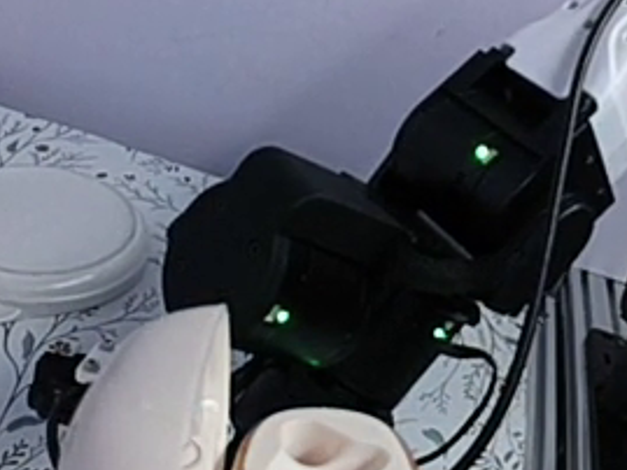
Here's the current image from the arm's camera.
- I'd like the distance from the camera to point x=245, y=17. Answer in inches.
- Roughly 29.3 inches.
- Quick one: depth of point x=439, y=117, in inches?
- Somewhere near 12.4 inches.
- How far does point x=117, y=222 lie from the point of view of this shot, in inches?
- I'd estimate 24.1 inches.
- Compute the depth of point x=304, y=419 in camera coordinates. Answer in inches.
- Close to 3.8 inches.
